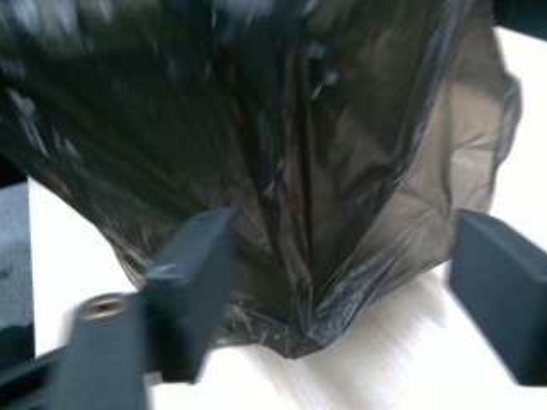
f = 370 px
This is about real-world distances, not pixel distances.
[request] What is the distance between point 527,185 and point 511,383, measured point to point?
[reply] 6.4 inches.
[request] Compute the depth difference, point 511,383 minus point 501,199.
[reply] -3.5 inches.
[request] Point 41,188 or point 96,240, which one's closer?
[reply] Point 96,240.
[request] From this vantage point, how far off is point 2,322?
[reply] 45.4 inches.
